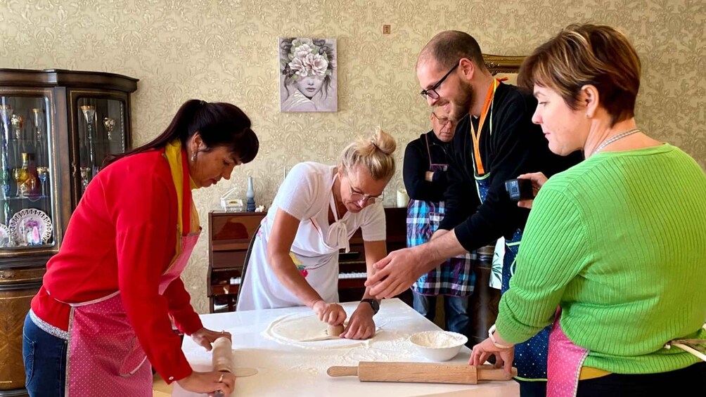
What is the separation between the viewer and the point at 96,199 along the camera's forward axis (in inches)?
51.7

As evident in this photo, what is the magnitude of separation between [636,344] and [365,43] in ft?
10.4

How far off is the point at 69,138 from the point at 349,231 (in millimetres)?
2017

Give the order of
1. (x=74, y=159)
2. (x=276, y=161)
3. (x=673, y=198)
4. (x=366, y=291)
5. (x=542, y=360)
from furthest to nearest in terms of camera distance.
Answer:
(x=276, y=161) > (x=74, y=159) > (x=366, y=291) > (x=542, y=360) > (x=673, y=198)

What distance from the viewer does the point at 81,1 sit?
3506mm

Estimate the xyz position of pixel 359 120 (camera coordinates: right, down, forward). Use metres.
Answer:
(0.05, -0.57, 3.89)

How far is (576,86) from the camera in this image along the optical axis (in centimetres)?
106

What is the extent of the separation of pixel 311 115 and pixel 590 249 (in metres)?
3.00

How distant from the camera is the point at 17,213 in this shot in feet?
10.7

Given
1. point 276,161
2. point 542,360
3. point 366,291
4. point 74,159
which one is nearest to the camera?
point 542,360

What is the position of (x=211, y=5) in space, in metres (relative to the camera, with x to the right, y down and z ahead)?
(-0.96, -1.31, 3.64)

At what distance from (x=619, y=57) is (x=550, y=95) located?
0.14 meters

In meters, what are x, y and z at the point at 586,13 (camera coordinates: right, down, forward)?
(1.80, -1.42, 4.12)

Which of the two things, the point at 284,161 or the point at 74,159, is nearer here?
the point at 74,159

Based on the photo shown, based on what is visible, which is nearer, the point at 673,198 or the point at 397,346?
the point at 673,198

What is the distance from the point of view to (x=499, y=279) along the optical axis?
126 inches

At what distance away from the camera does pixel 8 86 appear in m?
3.10

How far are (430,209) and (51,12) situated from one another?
2742 millimetres

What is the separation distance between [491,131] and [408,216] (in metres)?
1.59

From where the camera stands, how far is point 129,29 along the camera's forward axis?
3.56m

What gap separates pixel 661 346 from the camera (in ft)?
3.40

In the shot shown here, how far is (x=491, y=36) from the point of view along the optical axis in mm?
3982

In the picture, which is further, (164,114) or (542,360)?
(164,114)
